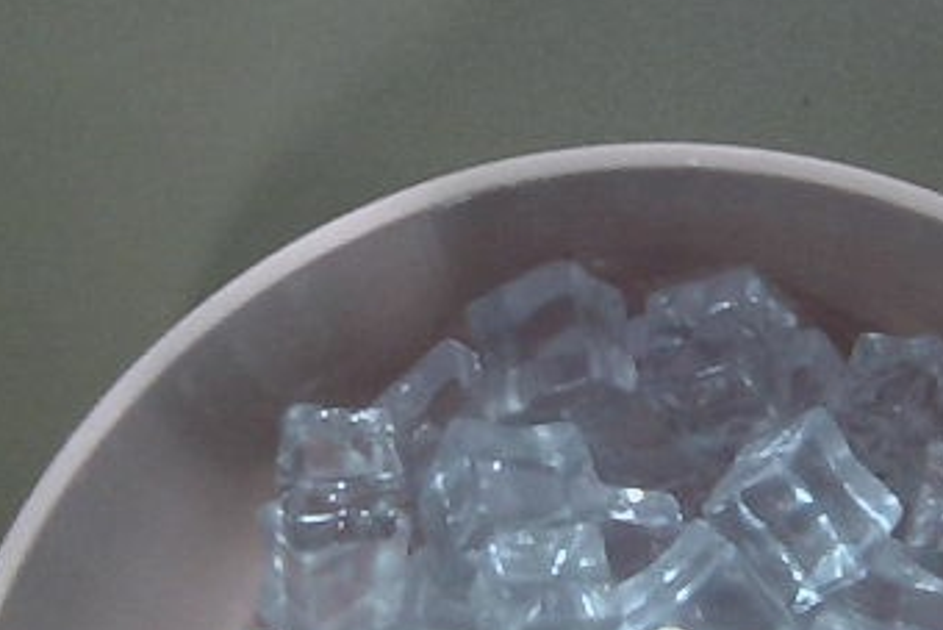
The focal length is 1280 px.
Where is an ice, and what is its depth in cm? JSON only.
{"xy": [800, 503], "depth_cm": 21.2}
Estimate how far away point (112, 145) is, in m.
0.270
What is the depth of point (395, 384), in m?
0.223
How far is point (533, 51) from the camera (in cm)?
27.0
